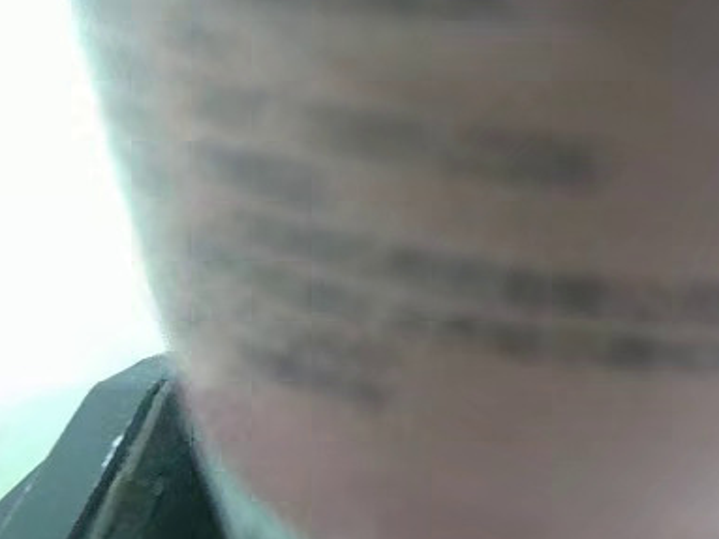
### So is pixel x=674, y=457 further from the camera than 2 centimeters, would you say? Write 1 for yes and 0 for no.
1

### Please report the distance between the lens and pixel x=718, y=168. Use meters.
0.047 meters

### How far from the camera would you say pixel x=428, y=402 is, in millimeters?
56 millimeters

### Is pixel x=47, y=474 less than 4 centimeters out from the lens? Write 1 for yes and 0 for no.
0

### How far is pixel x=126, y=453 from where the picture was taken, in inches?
2.6 inches

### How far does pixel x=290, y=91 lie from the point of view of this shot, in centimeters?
6.8 centimeters

